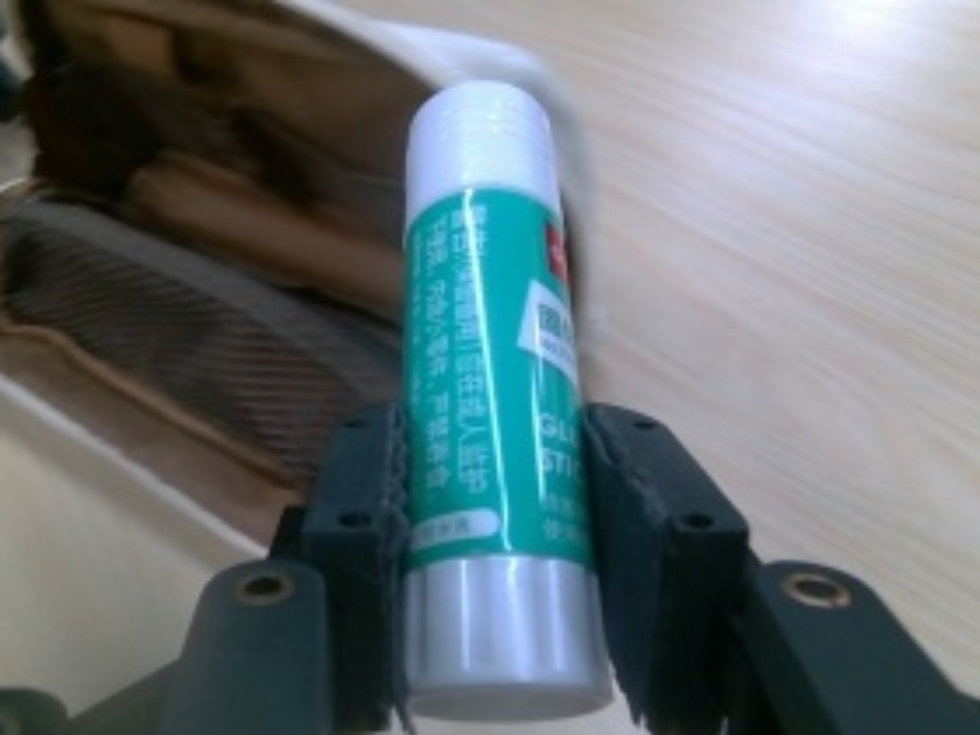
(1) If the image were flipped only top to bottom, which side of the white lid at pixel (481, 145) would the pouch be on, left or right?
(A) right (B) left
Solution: B
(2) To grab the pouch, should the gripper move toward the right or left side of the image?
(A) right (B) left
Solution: B
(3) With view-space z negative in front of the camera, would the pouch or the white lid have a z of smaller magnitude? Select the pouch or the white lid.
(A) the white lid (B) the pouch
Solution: A
